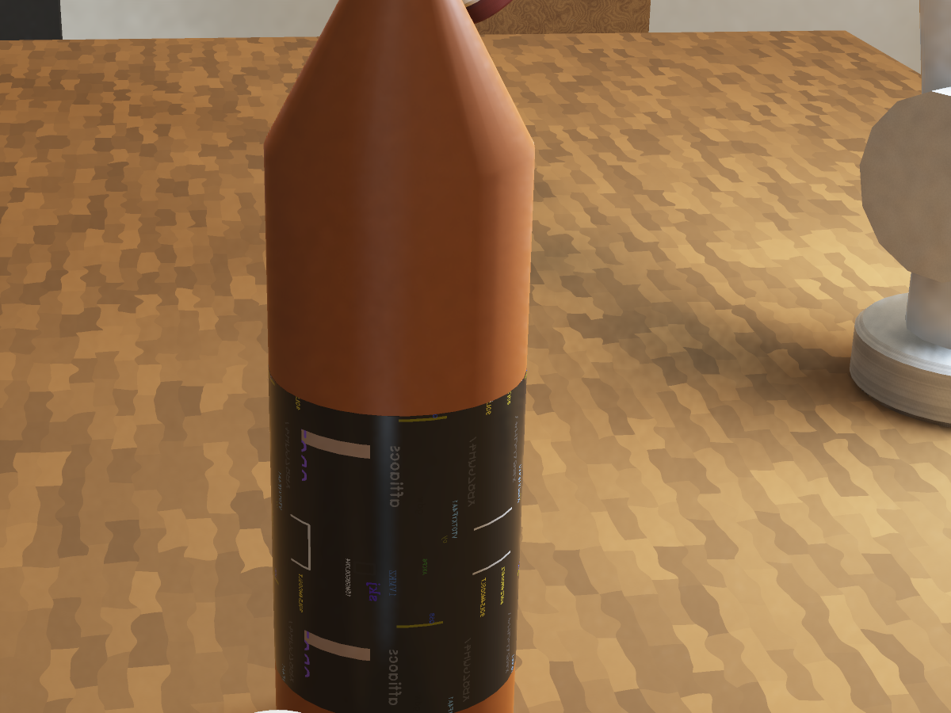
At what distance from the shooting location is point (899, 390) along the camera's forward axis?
947 mm

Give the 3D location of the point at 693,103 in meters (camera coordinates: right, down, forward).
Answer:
(0.197, -0.228, 1.584)

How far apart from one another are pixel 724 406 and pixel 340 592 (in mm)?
415

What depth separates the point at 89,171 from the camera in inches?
52.79

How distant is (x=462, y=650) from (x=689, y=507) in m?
0.268

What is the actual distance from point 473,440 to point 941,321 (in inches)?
17.94

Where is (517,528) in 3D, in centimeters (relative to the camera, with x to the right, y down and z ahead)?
(1.4, 6.0, 61.2)

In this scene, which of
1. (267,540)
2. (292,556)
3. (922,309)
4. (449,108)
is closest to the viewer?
(449,108)

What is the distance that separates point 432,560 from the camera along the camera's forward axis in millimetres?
583

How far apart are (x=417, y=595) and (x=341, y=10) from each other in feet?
0.632

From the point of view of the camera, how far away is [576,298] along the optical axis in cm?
111.0

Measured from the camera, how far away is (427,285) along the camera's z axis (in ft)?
1.789

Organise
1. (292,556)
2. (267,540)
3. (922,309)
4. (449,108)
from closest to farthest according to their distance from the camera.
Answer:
(449,108) → (292,556) → (267,540) → (922,309)

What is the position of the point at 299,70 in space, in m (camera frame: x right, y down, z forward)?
(-0.166, -0.271, 1.666)

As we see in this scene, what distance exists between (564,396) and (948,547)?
9.32 inches

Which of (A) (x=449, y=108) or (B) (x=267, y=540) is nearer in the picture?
(A) (x=449, y=108)

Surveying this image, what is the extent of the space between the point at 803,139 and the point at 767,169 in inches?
4.17

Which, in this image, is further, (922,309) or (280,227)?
(922,309)

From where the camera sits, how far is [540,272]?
1.153m

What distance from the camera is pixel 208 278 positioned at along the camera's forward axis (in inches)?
44.38

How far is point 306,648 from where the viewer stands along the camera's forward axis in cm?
60.6

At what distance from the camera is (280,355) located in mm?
576
